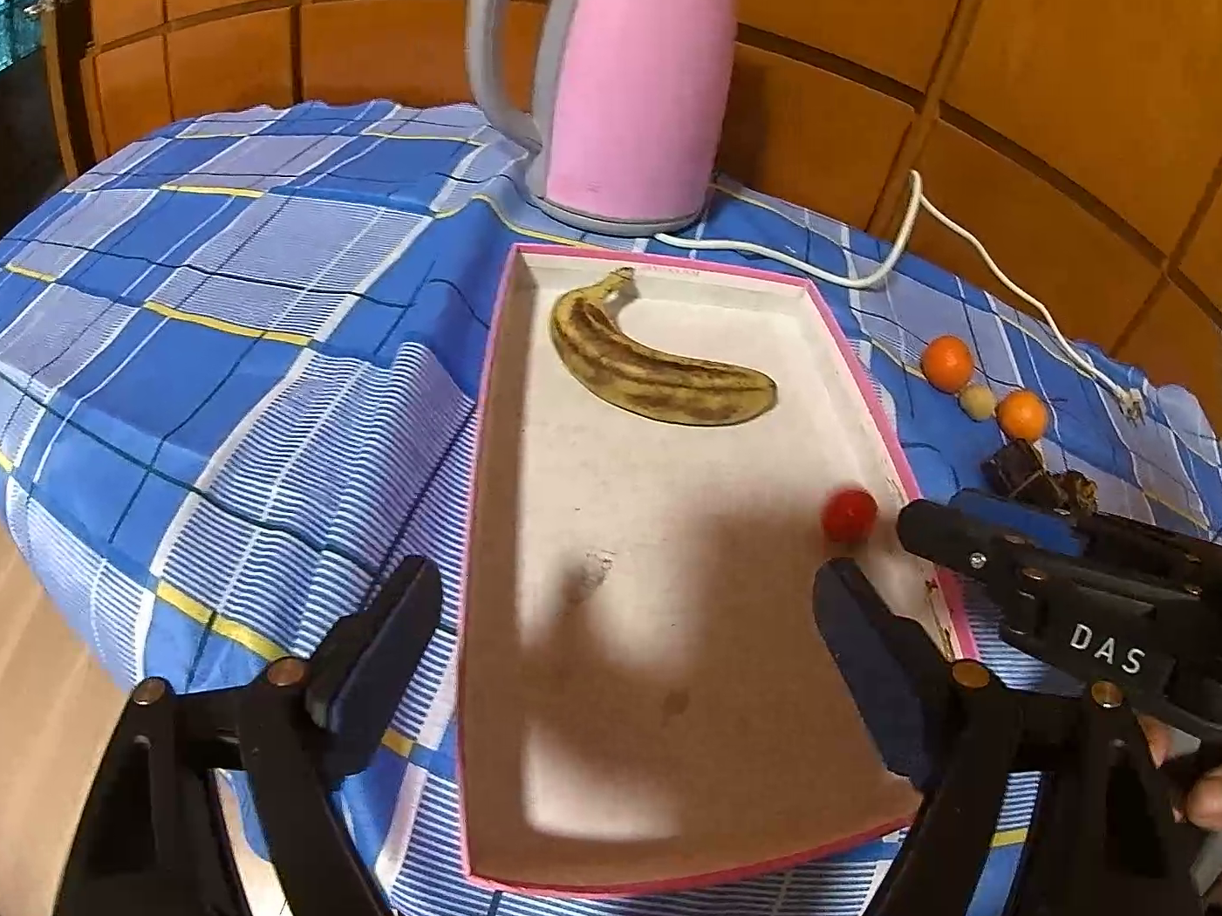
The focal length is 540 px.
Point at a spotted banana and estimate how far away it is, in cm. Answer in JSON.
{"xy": [652, 370], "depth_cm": 23.9}
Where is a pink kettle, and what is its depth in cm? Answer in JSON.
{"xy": [623, 65], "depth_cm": 28.3}
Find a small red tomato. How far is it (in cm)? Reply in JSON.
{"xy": [848, 516], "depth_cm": 21.0}
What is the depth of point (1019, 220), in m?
0.429
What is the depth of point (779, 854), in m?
0.118
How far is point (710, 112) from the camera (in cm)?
32.7
